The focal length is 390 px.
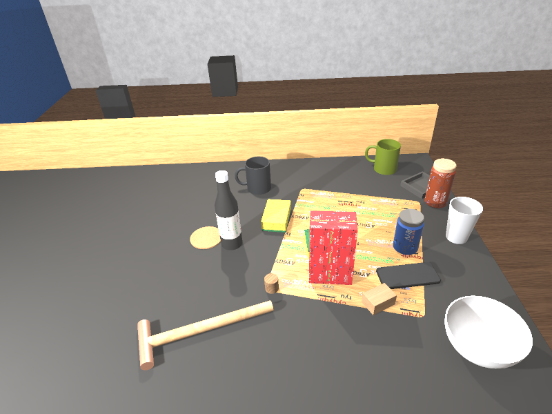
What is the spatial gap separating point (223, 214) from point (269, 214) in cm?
17.7

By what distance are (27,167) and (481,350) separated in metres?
1.598

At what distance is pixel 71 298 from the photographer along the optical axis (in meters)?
0.976

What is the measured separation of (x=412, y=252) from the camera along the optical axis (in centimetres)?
103.1

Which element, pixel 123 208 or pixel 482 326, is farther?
pixel 123 208

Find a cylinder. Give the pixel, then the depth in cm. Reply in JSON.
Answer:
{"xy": [271, 283], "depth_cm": 93.8}

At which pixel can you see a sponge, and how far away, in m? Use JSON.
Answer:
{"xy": [276, 216], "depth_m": 1.138}

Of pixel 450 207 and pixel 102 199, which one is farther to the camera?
pixel 102 199

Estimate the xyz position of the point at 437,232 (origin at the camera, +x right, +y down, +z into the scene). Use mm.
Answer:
(452, 73, 1105)

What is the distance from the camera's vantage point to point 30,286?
39.90 inches

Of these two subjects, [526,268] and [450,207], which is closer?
[450,207]

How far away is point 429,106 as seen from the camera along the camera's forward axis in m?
1.364

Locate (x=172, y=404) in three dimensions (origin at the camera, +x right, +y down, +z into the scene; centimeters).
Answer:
(-19.7, 37.8, 75.5)

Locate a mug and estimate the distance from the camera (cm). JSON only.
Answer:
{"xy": [256, 176], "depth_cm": 124.8}

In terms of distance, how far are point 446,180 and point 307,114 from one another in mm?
518

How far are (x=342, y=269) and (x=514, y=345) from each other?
37.6cm

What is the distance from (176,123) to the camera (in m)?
1.394

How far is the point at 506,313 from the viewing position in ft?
2.699

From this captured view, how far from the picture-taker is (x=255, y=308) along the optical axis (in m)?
0.896

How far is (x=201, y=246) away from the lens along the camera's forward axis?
1098 mm
